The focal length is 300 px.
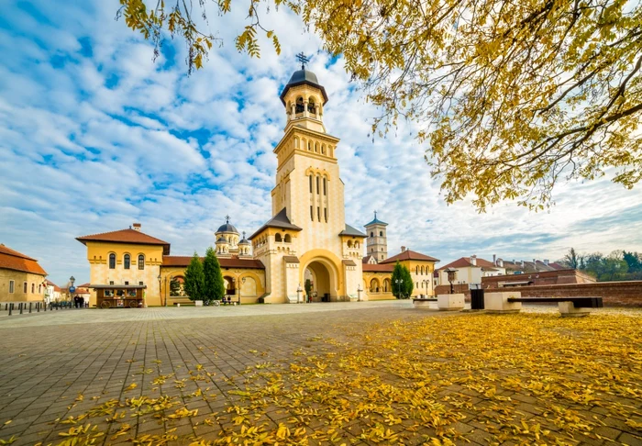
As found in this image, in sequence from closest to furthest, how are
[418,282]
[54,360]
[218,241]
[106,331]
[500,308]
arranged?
[54,360]
[106,331]
[500,308]
[418,282]
[218,241]

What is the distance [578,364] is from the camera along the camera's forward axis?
160 inches

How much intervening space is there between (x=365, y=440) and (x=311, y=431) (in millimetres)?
455

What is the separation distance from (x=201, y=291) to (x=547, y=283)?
123ft

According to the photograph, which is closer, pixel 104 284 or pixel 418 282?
pixel 104 284

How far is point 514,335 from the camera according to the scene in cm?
669

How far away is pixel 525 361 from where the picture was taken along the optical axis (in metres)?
4.43

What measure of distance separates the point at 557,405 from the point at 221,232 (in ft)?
247

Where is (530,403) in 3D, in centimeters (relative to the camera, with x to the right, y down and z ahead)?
(203, 175, 290)

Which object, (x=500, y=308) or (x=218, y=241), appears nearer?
(x=500, y=308)

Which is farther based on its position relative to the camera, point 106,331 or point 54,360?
point 106,331

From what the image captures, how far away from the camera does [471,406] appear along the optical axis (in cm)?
286

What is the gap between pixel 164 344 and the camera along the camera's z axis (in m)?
6.91

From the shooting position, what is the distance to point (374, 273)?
4588cm

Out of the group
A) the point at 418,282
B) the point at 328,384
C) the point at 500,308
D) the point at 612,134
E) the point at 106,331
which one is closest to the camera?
the point at 328,384

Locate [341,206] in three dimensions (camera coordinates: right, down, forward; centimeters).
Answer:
(268, -220, 3884)

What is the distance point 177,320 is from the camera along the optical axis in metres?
13.1

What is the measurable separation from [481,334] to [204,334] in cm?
727

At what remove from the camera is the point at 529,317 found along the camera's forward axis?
1020 centimetres

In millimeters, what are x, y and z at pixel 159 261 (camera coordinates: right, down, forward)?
(-17705, 4163, 32719)

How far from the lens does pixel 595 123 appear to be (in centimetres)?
548

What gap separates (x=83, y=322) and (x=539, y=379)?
640 inches

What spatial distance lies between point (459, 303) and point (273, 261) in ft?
71.9
